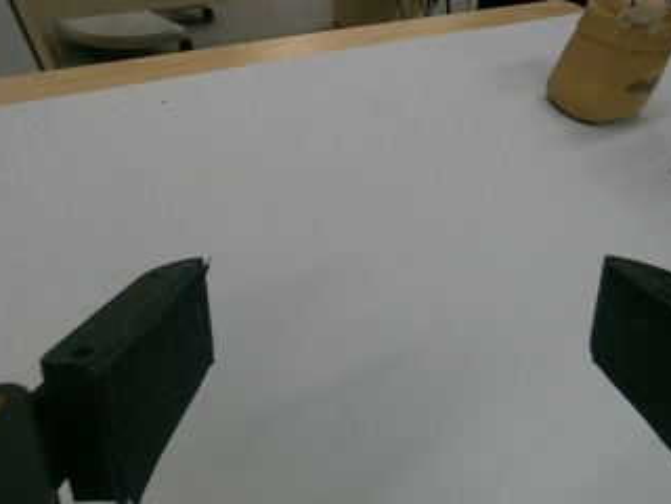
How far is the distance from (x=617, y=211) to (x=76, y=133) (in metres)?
0.367

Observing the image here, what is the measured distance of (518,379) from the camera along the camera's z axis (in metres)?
0.200

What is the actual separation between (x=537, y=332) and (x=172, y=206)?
212 millimetres

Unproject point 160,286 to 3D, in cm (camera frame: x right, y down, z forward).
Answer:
(-3.1, 0.6, 8.2)

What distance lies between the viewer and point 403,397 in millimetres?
192

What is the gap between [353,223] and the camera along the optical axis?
0.876ft

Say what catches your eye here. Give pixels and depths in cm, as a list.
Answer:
- cup [615, 72]: 32.9 cm

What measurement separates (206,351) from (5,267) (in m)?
0.200

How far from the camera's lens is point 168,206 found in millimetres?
272

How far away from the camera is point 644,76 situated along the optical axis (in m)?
0.331

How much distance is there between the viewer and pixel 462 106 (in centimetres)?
37.1

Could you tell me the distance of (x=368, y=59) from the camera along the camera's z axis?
424 mm

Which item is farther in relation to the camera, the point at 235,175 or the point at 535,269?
the point at 235,175

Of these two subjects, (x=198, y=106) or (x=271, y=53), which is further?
(x=271, y=53)

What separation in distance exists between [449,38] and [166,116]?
30.1 centimetres

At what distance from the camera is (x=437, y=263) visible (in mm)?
247

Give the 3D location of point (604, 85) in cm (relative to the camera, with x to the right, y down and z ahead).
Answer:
(20.6, -12.7, 33.6)

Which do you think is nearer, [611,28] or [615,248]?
[615,248]
